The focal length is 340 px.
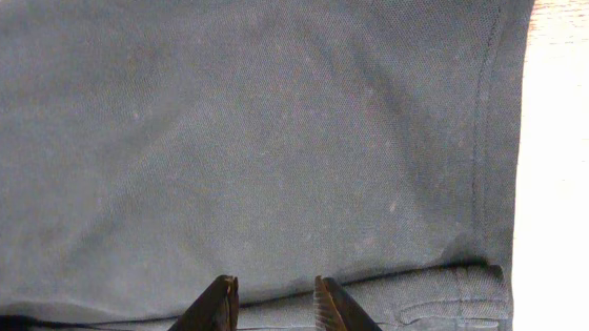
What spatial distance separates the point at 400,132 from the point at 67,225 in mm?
217

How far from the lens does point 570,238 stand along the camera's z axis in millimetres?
176

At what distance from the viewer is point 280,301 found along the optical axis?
210 mm

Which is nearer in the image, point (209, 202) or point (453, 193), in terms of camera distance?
point (453, 193)

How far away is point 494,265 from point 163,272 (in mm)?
195

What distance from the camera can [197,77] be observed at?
0.183 metres

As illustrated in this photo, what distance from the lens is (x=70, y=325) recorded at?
9.58 inches

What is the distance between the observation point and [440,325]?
199 millimetres

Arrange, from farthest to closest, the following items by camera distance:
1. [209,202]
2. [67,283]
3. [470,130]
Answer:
1. [67,283]
2. [209,202]
3. [470,130]

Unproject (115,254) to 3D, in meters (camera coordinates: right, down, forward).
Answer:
(-0.119, 0.059, 0.219)

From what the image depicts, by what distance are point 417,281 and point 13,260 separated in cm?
27.6

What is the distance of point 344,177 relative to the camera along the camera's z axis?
0.185 metres

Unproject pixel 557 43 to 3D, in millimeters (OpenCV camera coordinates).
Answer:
(116, -54, 156)

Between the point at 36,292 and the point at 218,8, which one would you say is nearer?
the point at 218,8

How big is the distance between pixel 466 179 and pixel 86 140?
217 millimetres

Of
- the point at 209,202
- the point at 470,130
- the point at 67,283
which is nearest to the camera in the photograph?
the point at 470,130

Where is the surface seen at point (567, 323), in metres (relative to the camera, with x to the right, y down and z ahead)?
(0.145, 0.084, 0.188)

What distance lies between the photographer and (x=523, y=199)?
0.574ft

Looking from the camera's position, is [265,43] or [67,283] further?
[67,283]

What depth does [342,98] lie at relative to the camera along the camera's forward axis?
175 millimetres

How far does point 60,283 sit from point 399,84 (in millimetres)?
259

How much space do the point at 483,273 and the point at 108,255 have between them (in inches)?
8.96

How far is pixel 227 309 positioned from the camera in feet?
0.254
